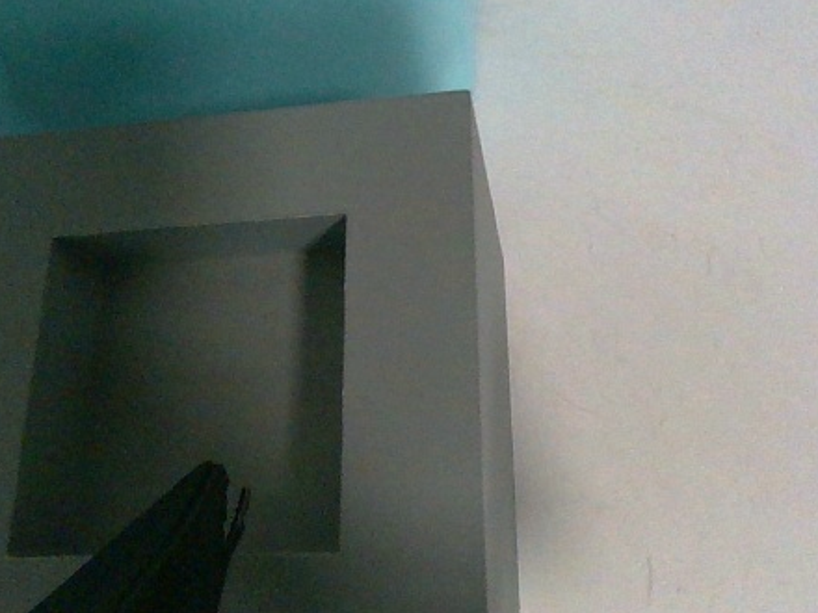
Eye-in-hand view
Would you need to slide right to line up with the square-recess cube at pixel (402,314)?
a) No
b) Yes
a
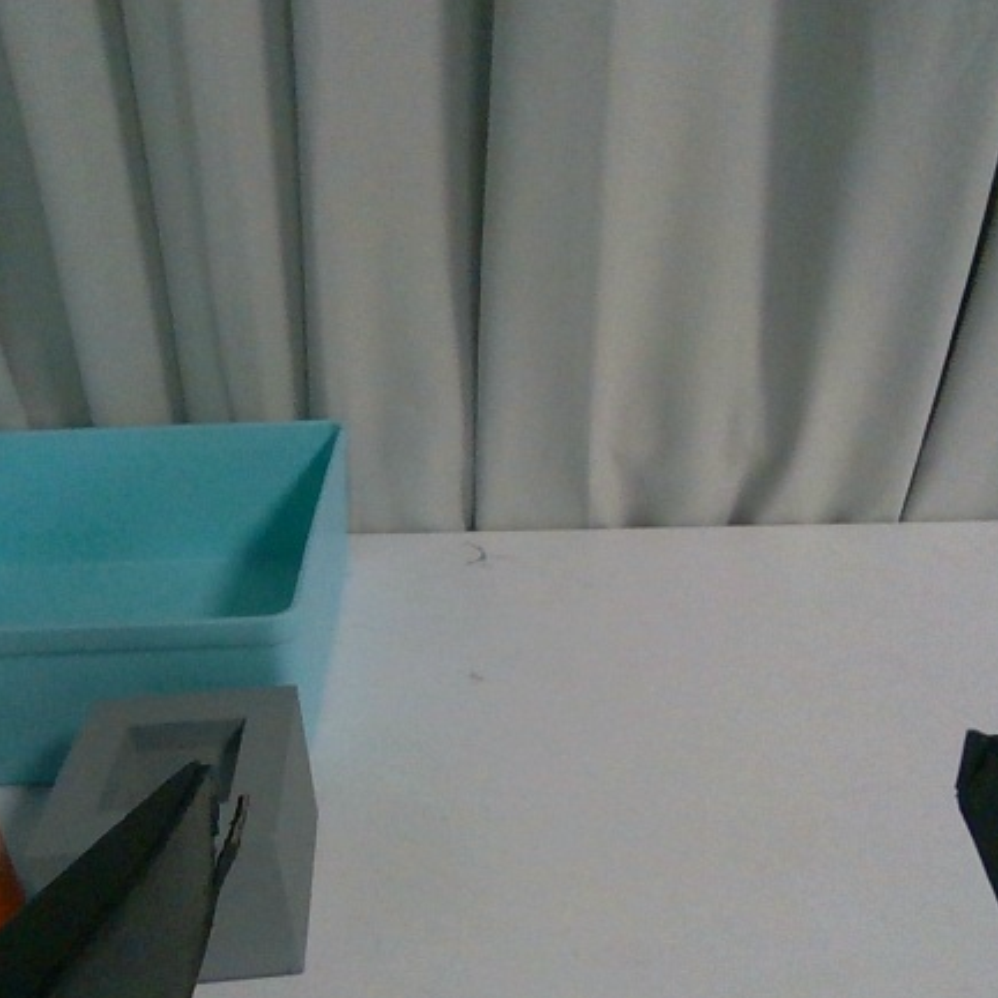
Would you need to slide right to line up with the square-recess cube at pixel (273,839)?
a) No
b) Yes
a
